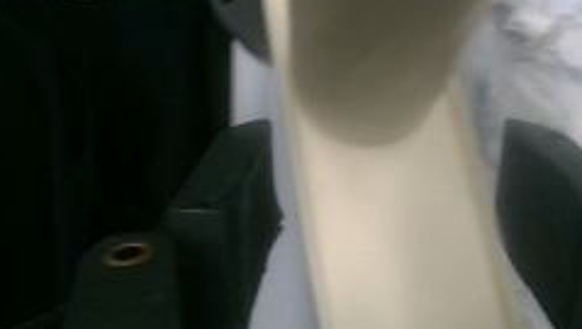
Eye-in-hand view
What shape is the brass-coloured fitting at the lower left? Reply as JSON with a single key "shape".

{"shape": "ring"}

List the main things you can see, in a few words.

Cream-coloured strip, rounded cream piece, dark gripper fingers, brass-coloured ring, pale background

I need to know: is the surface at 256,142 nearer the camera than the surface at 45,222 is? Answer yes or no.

yes

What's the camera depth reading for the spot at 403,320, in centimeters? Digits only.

11.7

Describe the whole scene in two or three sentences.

A blurry close-up shows a long, flat, cream-coloured piece running down the middle, with a rounded piece of similar colour over its upper part. Dark gripper parts sit on both sides. The left of the picture is mostly black, and there is a pale, whitish surface behind on the right.

